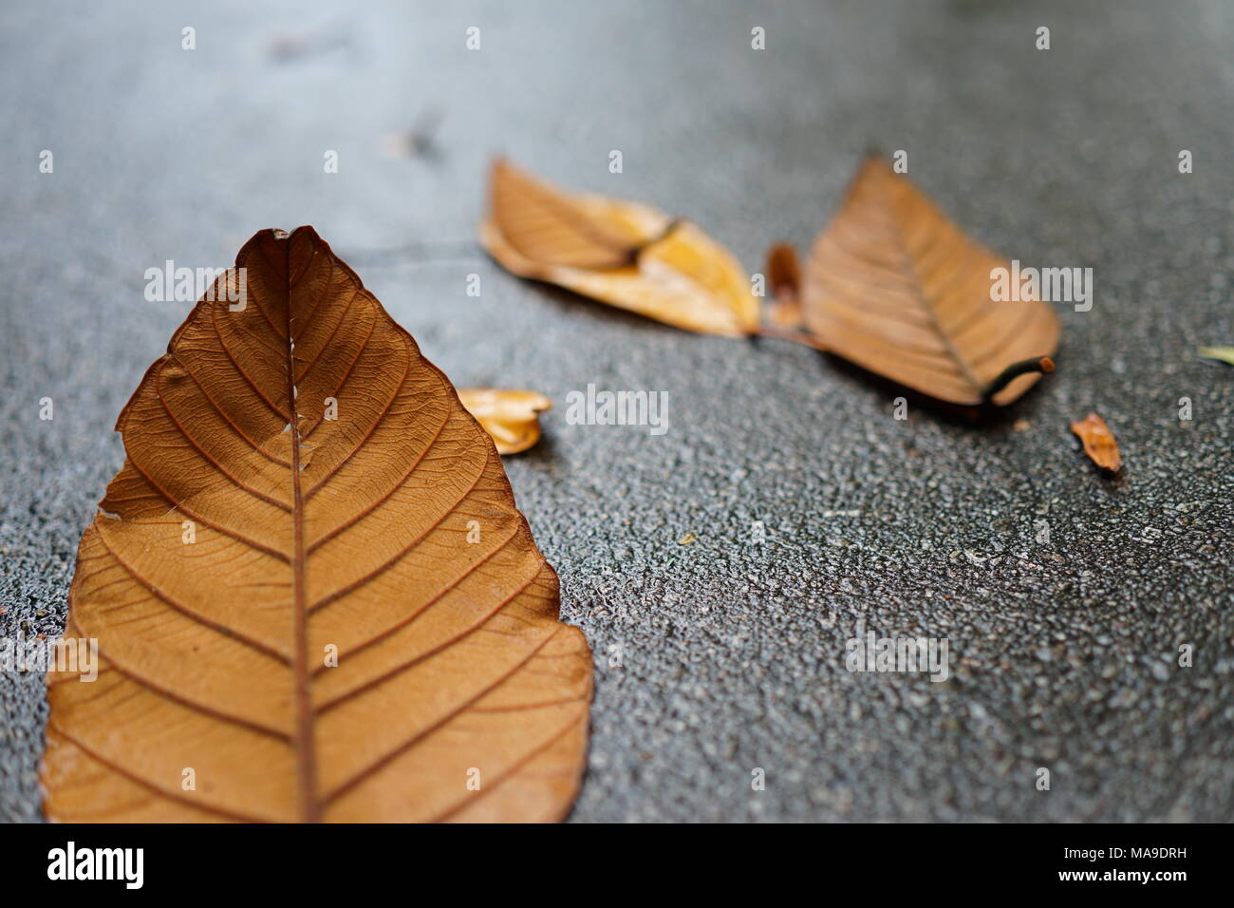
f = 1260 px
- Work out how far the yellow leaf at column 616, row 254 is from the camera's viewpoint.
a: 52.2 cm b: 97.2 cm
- a
